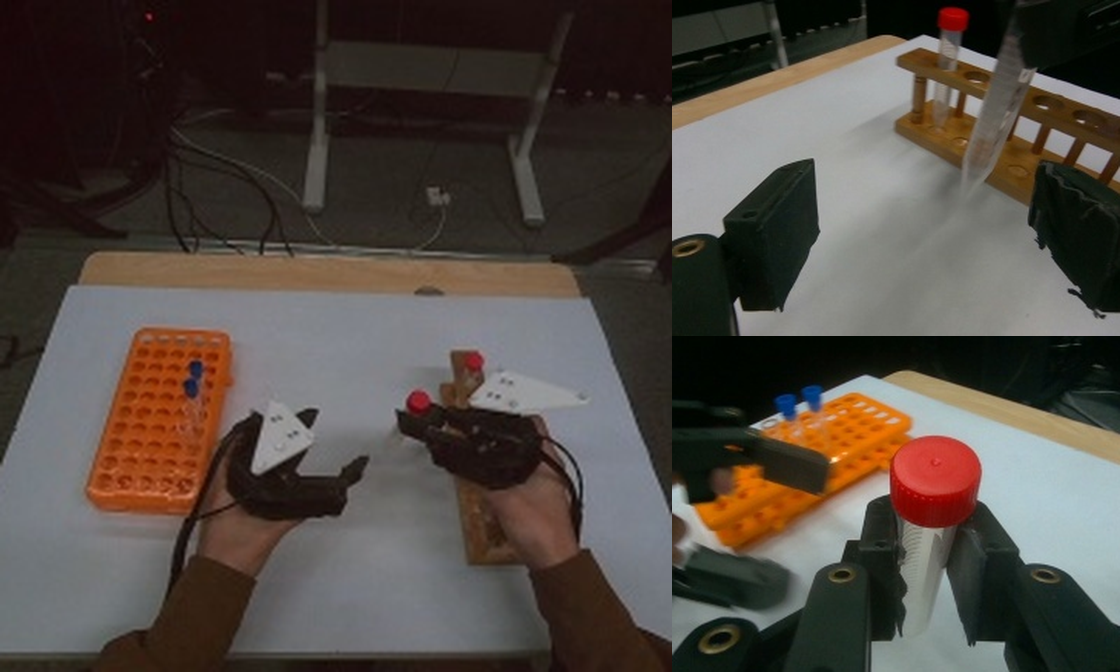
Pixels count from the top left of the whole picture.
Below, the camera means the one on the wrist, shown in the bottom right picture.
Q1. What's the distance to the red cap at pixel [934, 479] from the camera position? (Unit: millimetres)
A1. 76mm

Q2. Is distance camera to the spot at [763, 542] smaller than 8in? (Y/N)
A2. N

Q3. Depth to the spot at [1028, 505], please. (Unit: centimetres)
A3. 33.1cm

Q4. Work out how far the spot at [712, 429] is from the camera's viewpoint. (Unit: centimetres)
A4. 17.8cm

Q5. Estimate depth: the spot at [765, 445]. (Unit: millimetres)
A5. 179mm

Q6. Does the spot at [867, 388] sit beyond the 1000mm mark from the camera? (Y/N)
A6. N

